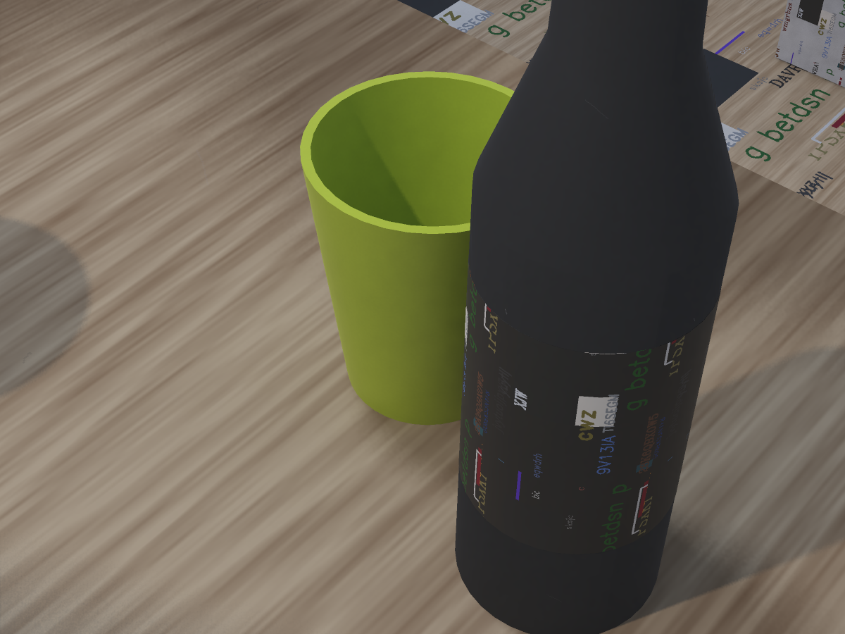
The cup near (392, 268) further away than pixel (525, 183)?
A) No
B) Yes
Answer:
B)
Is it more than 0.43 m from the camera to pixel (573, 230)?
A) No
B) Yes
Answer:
A)
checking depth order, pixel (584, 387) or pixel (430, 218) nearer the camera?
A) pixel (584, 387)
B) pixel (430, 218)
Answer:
A)
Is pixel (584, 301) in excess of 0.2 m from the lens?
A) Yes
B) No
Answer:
A)
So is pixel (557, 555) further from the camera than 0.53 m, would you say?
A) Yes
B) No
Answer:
B)
